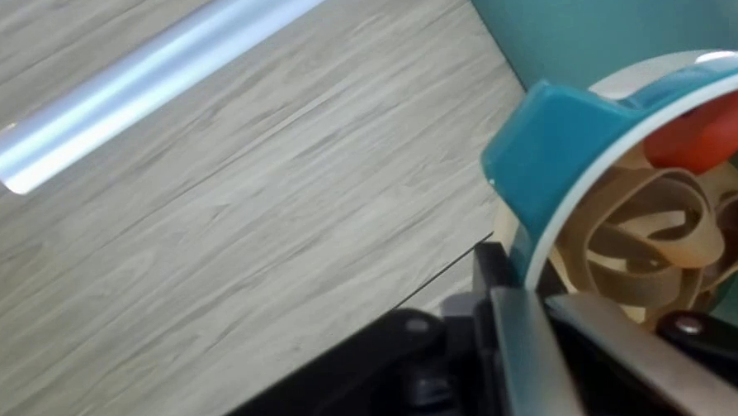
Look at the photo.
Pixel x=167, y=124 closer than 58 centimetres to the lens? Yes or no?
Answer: no
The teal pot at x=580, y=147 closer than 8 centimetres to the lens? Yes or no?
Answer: no
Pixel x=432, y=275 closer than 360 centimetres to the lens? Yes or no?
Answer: yes
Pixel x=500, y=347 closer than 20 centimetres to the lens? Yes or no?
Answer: yes
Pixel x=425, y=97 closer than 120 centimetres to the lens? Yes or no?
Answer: no
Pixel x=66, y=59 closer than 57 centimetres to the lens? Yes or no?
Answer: no
